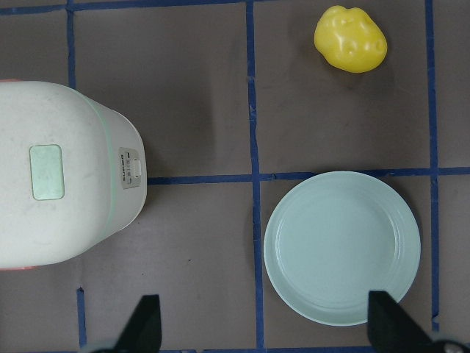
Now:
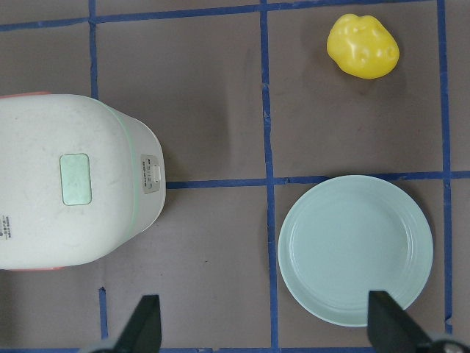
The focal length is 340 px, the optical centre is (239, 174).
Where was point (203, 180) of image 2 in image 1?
[187, 176]
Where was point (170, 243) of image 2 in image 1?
[152, 241]
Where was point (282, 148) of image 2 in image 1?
[268, 143]
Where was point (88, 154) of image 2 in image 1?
[60, 145]
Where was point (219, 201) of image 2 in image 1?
[203, 197]
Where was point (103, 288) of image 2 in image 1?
[81, 289]
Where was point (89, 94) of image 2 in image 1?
[65, 84]
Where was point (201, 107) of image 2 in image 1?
[185, 99]
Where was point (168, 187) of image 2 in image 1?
[150, 183]
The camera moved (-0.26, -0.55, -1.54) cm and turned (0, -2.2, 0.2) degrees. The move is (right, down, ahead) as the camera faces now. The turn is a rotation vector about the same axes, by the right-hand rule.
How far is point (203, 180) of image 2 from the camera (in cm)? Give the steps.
Match in image 1: (187, 176)
Lens distortion: small
Corrected for the turn = (187, 176) rotated by (0, 2.2, -0.2) degrees = (200, 176)
Disparity in y = 176 - 180 = -4 px, too small to triangulate
Estimated depth: about 48.5 cm
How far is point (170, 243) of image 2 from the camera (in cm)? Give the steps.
Match in image 1: (152, 241)
Lens distortion: small
Corrected for the turn = (152, 241) rotated by (0, 2.2, -0.2) degrees = (166, 241)
Disparity in x = 166 - 170 = -4 px, too small to triangulate
Estimated depth: about 49.1 cm
